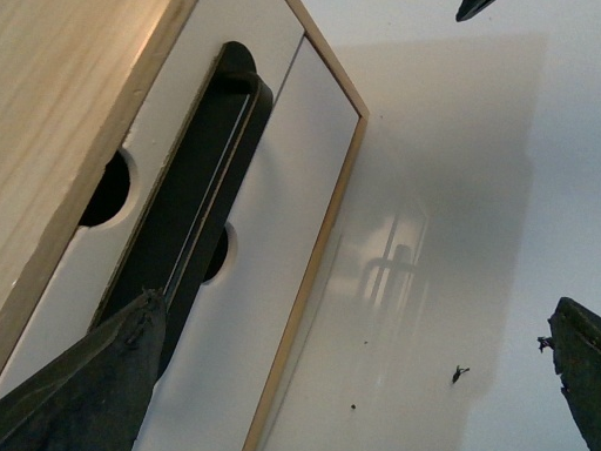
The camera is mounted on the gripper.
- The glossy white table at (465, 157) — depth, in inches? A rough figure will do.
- The glossy white table at (465, 157) sits about 14 in away.
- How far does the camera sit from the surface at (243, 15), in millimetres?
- Looks like 253 mm.
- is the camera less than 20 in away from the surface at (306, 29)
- yes
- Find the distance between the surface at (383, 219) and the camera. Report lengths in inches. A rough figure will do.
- Depth: 15 in.
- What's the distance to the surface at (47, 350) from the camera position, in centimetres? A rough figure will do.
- It's roughly 20 cm from the lens.
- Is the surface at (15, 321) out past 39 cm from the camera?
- no
